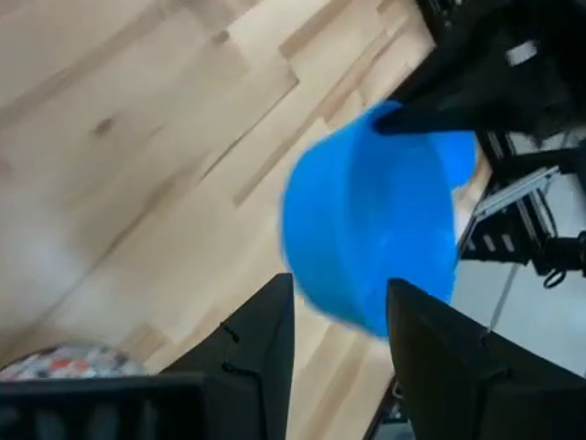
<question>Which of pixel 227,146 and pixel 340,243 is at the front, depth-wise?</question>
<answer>pixel 340,243</answer>
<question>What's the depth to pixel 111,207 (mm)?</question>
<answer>353</answer>
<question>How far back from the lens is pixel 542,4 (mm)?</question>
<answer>165</answer>
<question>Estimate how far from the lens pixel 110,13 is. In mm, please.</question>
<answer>360</answer>
